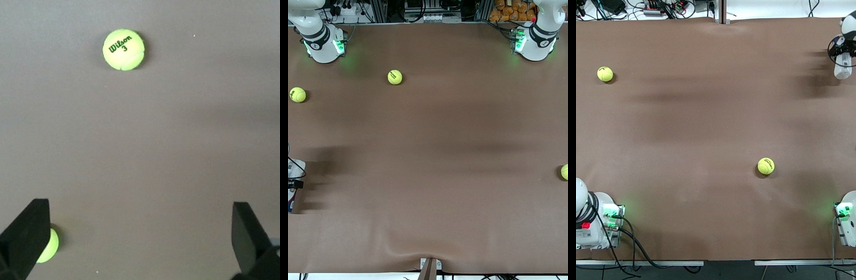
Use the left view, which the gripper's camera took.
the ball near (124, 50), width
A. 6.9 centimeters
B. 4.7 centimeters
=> A
